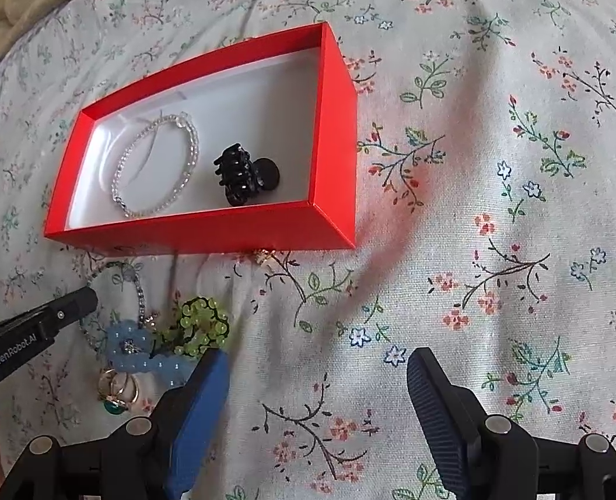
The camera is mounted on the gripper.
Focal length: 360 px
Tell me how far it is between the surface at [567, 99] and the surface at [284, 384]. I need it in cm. I get 21.9 cm.
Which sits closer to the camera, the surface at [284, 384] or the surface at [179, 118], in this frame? The surface at [284, 384] is closer to the camera.
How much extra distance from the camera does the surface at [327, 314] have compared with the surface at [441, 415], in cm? I'd say 8.4 cm.
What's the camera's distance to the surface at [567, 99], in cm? Roughly 15.3 cm from the viewpoint.
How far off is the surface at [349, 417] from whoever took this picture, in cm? Its depth is about 14.7 cm.
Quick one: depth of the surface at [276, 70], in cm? Estimated at 16.1 cm.
